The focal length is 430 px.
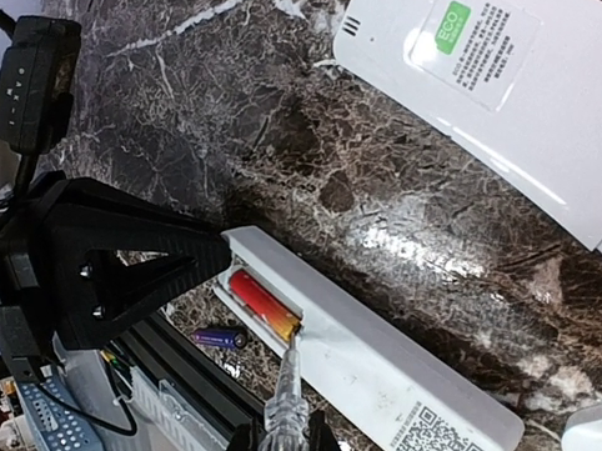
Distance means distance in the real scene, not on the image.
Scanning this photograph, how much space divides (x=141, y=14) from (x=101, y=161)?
133mm

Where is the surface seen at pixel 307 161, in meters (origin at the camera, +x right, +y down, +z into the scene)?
(0.003, -0.026, 0.173)

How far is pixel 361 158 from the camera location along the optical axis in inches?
6.11

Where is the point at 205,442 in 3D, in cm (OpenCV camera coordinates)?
(-6.9, 16.0, 28.1)

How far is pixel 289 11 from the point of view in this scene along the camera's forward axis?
0.540ft

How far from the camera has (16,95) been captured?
0.128 m

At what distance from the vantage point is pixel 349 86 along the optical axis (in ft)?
0.501

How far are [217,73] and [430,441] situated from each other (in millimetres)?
187

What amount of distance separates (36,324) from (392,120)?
0.155m

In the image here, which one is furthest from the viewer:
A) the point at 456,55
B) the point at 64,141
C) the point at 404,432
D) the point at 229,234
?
the point at 64,141

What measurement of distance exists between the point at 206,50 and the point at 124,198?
87mm

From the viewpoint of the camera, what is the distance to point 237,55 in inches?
7.51

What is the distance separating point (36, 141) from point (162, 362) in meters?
0.221

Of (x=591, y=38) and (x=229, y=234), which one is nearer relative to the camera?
(x=591, y=38)

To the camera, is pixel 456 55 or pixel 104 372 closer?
pixel 456 55

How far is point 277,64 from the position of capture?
175 millimetres

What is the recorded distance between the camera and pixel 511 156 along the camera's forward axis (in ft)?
0.333

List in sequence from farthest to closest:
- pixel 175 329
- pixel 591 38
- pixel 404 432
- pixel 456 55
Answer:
pixel 175 329, pixel 404 432, pixel 456 55, pixel 591 38

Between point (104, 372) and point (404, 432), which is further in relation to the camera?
point (104, 372)

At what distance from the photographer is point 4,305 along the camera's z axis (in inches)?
5.16

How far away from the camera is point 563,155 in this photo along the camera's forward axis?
0.092 meters

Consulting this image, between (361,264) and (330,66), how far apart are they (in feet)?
0.252

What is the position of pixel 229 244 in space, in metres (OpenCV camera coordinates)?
(-0.032, 0.008, 0.186)
